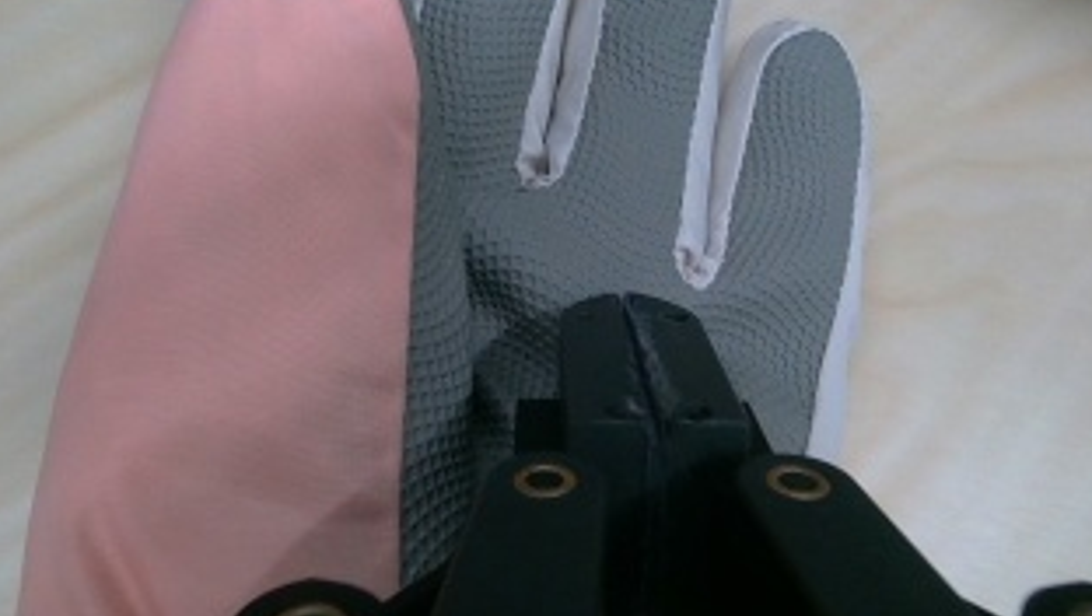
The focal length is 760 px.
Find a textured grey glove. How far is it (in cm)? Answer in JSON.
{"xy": [621, 180], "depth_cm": 12.7}
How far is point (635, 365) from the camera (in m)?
0.09
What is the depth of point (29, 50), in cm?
14.4
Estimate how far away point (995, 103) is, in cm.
15.7
